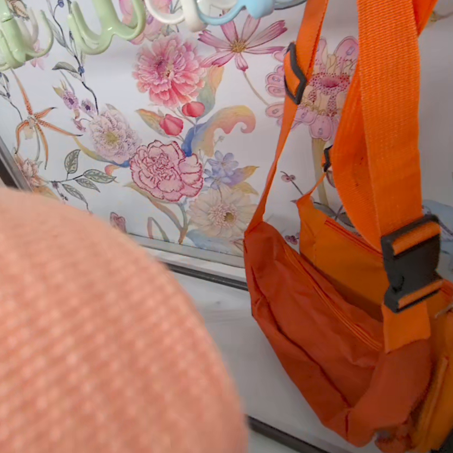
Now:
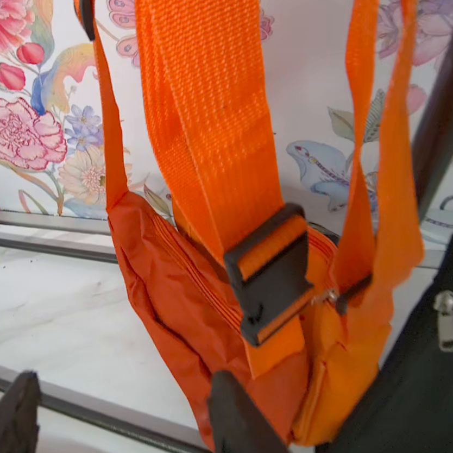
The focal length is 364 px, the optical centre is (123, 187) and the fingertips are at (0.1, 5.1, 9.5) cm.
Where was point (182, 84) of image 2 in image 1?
[370, 125]
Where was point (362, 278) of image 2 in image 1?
out of view
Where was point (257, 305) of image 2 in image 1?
[400, 277]
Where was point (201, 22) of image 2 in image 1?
[387, 88]
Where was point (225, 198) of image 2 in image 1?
[386, 202]
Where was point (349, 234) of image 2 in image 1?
out of view
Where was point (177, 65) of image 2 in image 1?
[369, 113]
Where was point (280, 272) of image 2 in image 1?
[419, 259]
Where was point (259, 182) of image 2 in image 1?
[408, 197]
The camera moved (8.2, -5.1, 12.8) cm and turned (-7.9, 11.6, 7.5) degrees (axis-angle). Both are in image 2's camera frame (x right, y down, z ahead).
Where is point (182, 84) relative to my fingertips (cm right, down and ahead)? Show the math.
In image 1: (370, 125)
Lens distortion: small
Corrected for the turn = (370, 125) rotated by (7.9, -11.6, -7.5) degrees = (269, 56)
Parallax in x = 269 - 182 = 87 px
Pixels from centre = 269 - 123 = 146 px
Depth = (focal length * move right - pixels from centre * move ahead) / parallax = (364 * 8.2 - 146 * 12.8) / 87 = (2984.8 - 1868.8) / 87 = 1116 / 87 = 12.8 cm
Right of the camera: about 2.1 cm
Down from the camera: about -3.4 cm
From the fingertips = (right, down, depth) - fingertips = (2.1, -3.4, 12.8) - (0.1, 5.1, 9.5) = (2.0, -8.5, 3.3) cm
Would the fingertips close on that exact spot? no
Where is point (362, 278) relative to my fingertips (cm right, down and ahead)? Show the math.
In image 1: out of view, so can't triangulate
Depth: about 16.5 cm
Right of the camera: about 10.8 cm
Down from the camera: about 3.9 cm
From the fingertips = (right, down, depth) - fingertips = (10.8, 3.9, 16.5) - (0.1, 5.1, 9.5) = (10.7, -1.2, 7.0) cm
Would the fingertips close on that exact spot? no
